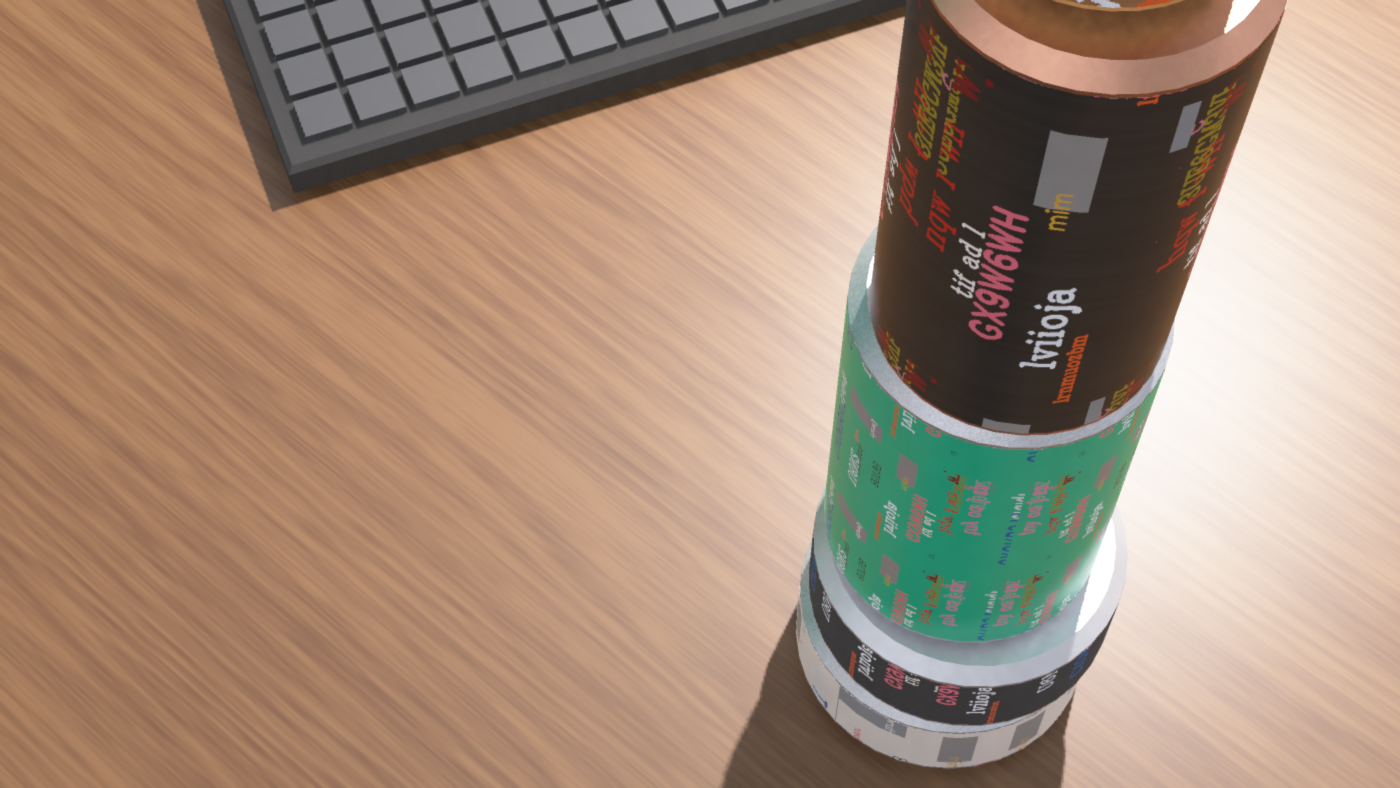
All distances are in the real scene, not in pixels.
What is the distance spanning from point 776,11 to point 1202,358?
19.1 cm

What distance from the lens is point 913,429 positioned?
46.6 centimetres

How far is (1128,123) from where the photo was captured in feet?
1.174

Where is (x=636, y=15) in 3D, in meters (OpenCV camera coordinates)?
(-0.022, -0.132, 0.729)

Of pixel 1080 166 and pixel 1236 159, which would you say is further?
pixel 1236 159

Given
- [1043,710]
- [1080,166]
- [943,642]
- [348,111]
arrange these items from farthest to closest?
1. [348,111]
2. [1043,710]
3. [943,642]
4. [1080,166]

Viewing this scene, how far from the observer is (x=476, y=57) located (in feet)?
2.359

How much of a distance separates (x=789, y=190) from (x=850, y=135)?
3.2 centimetres

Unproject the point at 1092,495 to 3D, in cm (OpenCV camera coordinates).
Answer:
(9.1, 2.4, 48.8)

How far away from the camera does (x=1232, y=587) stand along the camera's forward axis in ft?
2.080

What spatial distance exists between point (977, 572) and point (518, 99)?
0.282m

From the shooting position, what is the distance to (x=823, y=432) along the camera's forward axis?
2.171ft

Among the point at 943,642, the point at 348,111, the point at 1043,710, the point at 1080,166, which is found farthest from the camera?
the point at 348,111

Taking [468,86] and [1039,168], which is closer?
[1039,168]

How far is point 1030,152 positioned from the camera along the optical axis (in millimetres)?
368

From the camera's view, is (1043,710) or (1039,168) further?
(1043,710)

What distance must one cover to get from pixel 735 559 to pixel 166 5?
0.300 m

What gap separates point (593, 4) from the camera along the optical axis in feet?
2.400

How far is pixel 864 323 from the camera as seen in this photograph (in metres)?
0.470

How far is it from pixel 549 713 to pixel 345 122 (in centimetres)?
21.9

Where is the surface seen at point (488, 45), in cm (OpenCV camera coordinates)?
(-7.3, -12.0, 72.2)

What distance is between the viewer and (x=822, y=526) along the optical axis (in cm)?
56.8

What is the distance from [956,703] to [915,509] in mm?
86
